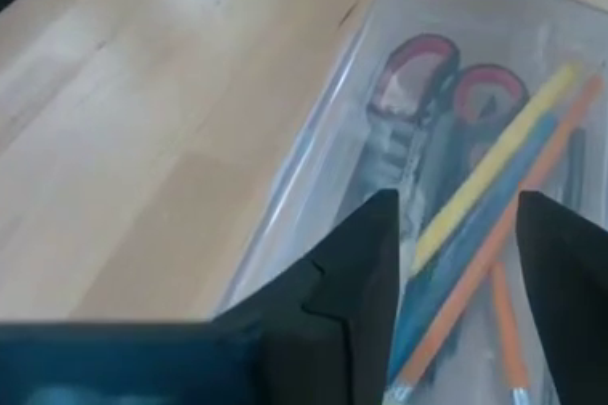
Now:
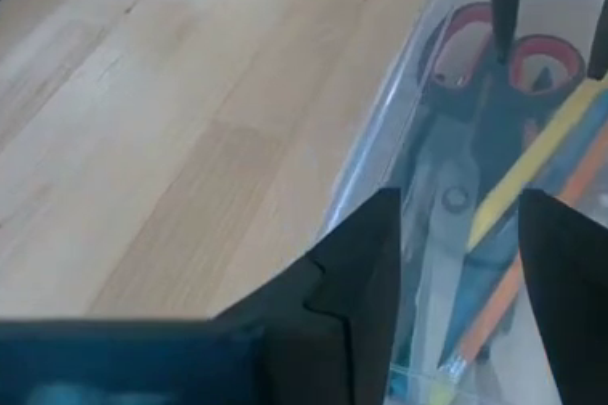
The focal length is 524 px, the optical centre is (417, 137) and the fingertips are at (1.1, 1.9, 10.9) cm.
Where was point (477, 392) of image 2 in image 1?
out of view
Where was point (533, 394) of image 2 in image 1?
out of view
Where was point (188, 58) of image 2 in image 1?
[159, 92]
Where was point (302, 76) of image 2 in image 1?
[271, 109]
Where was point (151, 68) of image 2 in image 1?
[123, 101]
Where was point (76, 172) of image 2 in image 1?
[46, 205]
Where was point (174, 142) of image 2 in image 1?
[144, 175]
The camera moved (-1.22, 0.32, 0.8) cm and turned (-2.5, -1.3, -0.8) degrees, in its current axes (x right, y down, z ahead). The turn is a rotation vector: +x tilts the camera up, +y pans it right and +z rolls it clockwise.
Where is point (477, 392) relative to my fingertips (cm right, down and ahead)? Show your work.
Match in image 1: out of view, so can't triangulate
Depth ≈ 19.1 cm
Right of the camera = (x - centre x) · depth / focal length = (477 - 417) · 19.1 / 524 = 2.2 cm
Down from the camera = (y - centre y) · depth / focal length = (392 - 137) · 19.1 / 524 = 9.3 cm
Offset = (right, down, depth) - fingertips = (2.2, 9.3, 19.1) - (1.1, 1.9, 10.9) = (1.1, 7.4, 8.2) cm
Between the fingers? no
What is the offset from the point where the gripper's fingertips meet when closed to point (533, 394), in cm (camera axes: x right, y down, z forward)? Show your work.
Match in image 1: out of view, so can't triangulate
Depth ≈ 19.0 cm
Right of the camera = (x - centre x) · depth / focal length = (533 - 417) · 19.0 / 524 = 4.2 cm
Down from the camera = (y - centre y) · depth / focal length = (394 - 137) · 19.0 / 524 = 9.3 cm
Offset = (right, down, depth) - fingertips = (4.2, 9.3, 19.0) - (1.1, 1.9, 10.9) = (3.1, 7.4, 8.1) cm
Between the fingers? no
